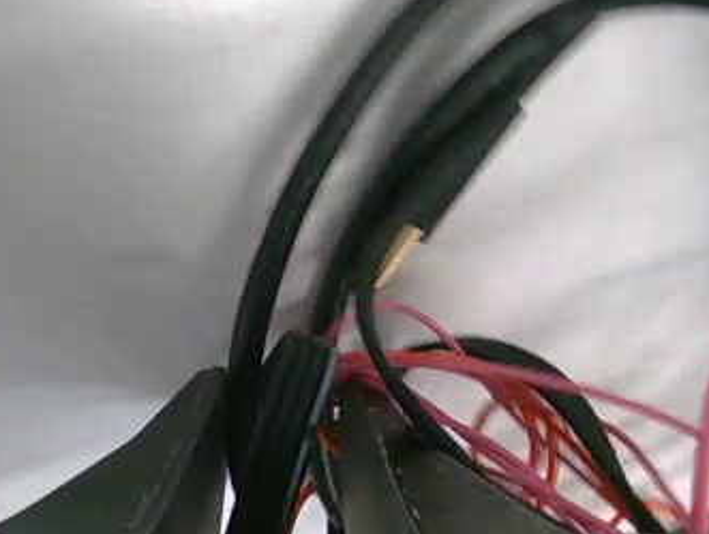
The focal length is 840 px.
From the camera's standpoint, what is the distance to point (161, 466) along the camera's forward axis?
0.316ft

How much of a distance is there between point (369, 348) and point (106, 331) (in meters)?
0.044

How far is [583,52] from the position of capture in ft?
0.484

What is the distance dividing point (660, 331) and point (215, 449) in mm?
103

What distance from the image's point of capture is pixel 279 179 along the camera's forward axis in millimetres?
135

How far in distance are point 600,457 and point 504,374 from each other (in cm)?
2.6

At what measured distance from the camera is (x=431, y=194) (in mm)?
140

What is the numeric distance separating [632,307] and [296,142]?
83mm

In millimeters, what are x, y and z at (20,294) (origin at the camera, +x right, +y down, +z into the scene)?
(-52, 4, 126)

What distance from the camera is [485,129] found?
0.139 m

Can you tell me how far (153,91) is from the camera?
0.122 m

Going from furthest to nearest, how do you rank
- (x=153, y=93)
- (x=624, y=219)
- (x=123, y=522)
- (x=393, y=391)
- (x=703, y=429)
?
(x=703, y=429) → (x=624, y=219) → (x=393, y=391) → (x=153, y=93) → (x=123, y=522)

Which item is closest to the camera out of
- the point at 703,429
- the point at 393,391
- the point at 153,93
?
the point at 153,93

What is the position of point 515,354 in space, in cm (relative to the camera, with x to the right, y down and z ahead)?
(3.0, 1.7, 16.3)

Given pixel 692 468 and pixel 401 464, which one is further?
pixel 692 468

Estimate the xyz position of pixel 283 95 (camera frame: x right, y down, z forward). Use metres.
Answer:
(-0.011, -0.026, 0.130)

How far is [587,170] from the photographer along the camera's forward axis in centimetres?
15.8

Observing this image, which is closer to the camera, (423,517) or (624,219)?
(423,517)

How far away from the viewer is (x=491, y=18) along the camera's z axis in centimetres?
14.0

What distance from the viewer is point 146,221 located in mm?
129

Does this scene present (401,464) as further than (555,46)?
No

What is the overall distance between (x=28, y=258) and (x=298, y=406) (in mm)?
49

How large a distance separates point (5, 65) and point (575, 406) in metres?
0.116
